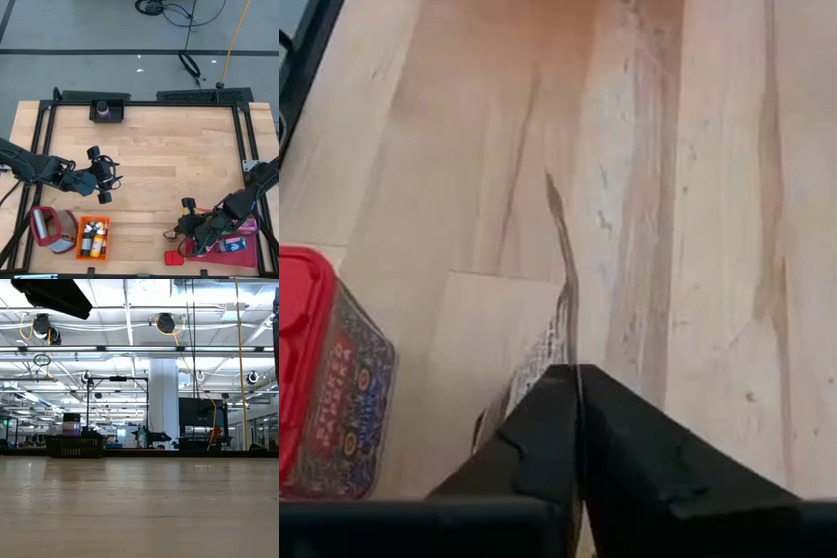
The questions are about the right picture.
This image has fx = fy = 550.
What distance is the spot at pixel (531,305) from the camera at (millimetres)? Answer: 226 mm
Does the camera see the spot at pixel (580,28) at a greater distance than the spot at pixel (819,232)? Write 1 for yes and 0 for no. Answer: 1
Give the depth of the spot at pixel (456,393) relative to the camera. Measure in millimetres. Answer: 210 mm
